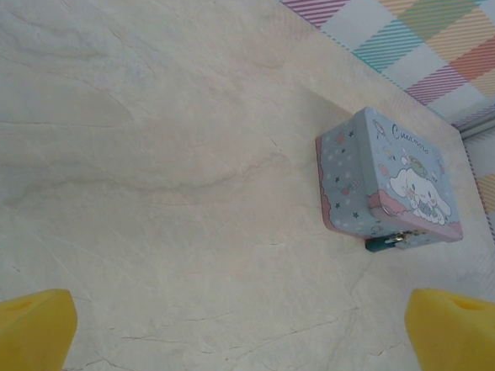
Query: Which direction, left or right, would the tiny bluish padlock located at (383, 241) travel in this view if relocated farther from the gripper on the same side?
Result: right
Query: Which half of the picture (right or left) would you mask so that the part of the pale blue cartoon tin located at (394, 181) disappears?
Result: right
